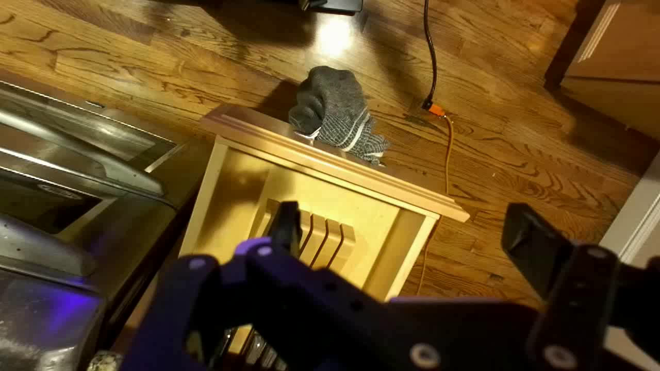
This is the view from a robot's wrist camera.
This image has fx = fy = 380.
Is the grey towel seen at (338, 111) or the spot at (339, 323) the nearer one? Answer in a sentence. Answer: Of the two, the grey towel seen at (338, 111) and the spot at (339, 323), the one nearest the camera is the spot at (339, 323).
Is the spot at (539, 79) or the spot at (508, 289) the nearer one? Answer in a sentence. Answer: Of the two, the spot at (539, 79) and the spot at (508, 289), the one nearest the camera is the spot at (539, 79).
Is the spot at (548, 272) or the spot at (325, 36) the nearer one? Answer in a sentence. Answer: Of the two, the spot at (548, 272) and the spot at (325, 36), the one nearest the camera is the spot at (548, 272).
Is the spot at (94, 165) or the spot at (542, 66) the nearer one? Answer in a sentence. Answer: Of the two, the spot at (94, 165) and the spot at (542, 66), the one nearest the camera is the spot at (94, 165).
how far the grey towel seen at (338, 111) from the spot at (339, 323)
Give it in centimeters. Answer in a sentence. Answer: From the grey towel seen at (338, 111) to the spot at (339, 323) it is 43.3 cm.
